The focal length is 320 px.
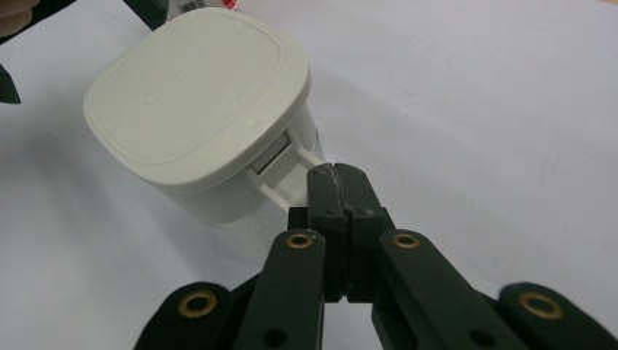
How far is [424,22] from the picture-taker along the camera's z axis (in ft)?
0.889

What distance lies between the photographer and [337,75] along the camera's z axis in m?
0.262

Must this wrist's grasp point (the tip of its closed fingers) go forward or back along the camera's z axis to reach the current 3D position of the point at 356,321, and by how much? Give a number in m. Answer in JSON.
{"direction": "forward", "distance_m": 0.055}

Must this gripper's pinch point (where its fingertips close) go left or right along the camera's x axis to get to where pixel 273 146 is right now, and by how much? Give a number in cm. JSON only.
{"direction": "left", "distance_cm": 2.3}

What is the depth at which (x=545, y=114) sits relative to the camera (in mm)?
203

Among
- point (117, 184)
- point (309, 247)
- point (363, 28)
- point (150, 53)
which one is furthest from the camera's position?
point (363, 28)

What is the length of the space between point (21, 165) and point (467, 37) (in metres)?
0.413

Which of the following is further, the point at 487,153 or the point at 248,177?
the point at 487,153

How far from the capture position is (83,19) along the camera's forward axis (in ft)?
1.356

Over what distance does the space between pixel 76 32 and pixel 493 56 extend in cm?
47.1

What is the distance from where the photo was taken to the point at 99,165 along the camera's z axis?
0.894ft

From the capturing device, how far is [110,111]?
125mm

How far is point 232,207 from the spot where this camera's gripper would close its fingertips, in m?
0.045

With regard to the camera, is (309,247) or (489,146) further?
(489,146)

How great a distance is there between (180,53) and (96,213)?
0.179 m

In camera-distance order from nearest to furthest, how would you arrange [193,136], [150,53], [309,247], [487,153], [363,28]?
[309,247] → [193,136] → [150,53] → [487,153] → [363,28]

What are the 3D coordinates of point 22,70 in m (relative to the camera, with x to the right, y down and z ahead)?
(-0.345, -0.125, 0.380)

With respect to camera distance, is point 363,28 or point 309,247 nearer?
point 309,247

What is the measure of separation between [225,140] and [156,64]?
54 millimetres

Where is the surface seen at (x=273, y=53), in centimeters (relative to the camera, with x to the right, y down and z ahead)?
(-1.3, -4.7, 12.1)

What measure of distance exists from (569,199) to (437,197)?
0.224 ft

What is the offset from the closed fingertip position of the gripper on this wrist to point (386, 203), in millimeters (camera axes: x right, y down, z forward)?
(40, 11, 85)

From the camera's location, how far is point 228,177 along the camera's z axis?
109 mm

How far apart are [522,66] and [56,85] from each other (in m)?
0.454

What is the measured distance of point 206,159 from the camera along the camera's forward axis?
10.7cm

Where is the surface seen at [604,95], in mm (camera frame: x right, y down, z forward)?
(188, -50, 200)

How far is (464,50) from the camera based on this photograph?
246mm
